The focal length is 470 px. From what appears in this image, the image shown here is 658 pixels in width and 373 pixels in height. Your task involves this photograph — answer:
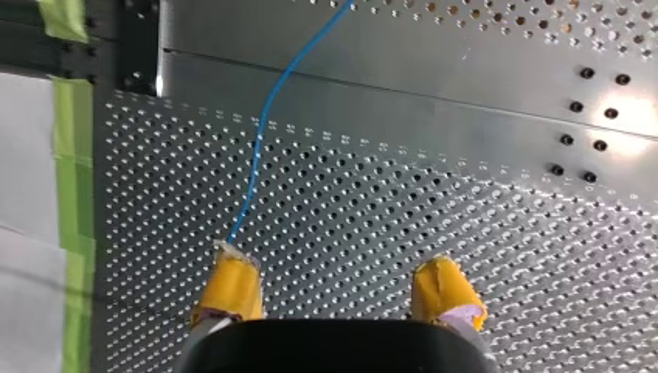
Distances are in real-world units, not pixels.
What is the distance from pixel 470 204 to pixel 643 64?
19.2cm

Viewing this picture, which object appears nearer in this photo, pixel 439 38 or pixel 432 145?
pixel 439 38

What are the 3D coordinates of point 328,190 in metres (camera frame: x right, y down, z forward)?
(-0.003, -0.010, 0.505)

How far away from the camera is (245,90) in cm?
49.1

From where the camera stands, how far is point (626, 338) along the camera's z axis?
0.483 meters

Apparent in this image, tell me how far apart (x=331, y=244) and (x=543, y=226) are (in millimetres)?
220

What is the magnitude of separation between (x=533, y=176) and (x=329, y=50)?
23.4 cm

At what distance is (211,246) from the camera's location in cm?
55.4

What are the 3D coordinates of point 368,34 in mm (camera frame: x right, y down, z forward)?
(36, -158, 450)

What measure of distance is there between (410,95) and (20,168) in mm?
483

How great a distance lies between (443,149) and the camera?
46.6 cm

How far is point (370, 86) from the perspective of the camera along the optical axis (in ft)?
1.523

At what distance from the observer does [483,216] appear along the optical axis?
477 millimetres

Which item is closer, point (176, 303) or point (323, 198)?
point (323, 198)

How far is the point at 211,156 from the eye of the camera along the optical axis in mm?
521

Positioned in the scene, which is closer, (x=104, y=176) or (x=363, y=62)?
(x=363, y=62)

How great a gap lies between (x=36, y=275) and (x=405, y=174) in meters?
0.510

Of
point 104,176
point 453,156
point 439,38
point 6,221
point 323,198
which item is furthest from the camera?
point 6,221

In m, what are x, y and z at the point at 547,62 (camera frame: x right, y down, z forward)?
(0.196, -0.124, 0.426)

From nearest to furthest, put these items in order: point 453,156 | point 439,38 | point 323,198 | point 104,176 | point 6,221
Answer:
1. point 439,38
2. point 453,156
3. point 323,198
4. point 104,176
5. point 6,221

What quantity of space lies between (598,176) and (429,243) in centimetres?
17.1

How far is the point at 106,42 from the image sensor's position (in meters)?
0.507

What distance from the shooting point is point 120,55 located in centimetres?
50.5
